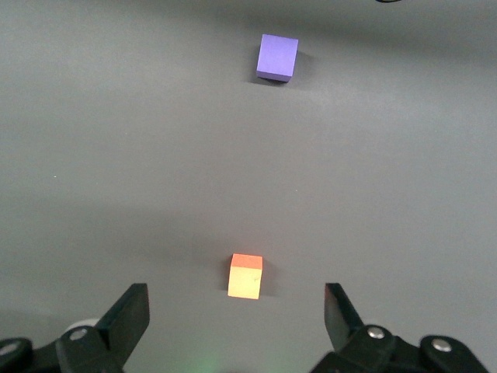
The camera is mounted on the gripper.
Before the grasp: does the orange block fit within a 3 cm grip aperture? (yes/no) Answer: no
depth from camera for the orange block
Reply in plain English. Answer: Roughly 57.3 cm.
